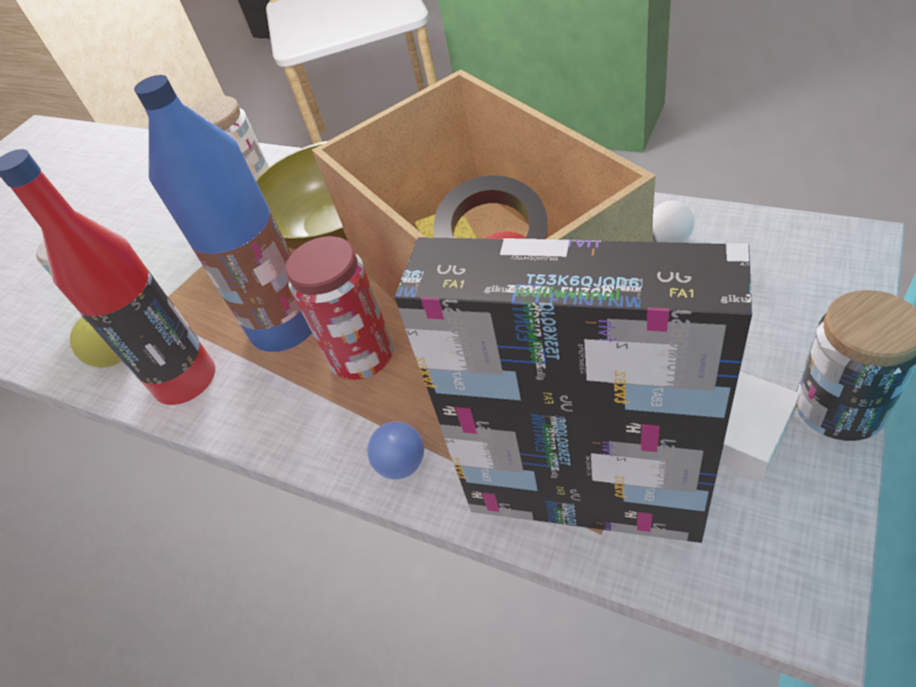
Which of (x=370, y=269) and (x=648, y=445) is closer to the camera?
(x=648, y=445)

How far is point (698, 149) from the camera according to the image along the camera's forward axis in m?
2.018

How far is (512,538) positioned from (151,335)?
1.342 ft

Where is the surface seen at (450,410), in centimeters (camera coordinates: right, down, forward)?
(-0.5, 4.8, 49.1)

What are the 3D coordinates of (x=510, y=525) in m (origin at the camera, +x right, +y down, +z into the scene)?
(0.046, 0.161, 0.606)

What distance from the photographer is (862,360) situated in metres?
0.521

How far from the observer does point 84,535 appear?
1.533m

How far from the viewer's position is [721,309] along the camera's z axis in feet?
1.174

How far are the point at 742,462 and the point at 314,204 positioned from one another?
0.647m

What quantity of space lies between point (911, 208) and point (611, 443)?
5.465 ft

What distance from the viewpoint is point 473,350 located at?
430mm

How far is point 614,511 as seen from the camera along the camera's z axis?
556 mm

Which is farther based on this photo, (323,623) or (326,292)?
(323,623)

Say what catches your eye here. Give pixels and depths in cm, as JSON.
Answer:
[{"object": "box", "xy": [582, 374], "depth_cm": 42.4}]

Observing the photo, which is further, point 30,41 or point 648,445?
point 30,41

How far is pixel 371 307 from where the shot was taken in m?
0.687

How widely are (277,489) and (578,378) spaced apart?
122.8 cm

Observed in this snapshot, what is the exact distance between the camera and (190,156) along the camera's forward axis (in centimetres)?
60.8
